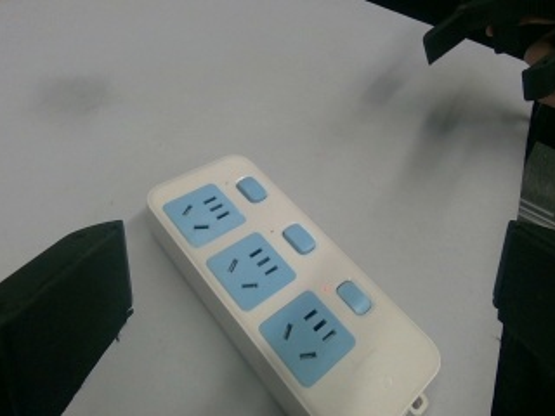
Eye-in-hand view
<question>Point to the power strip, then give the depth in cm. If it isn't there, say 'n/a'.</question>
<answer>288,281, 18.9 cm</answer>
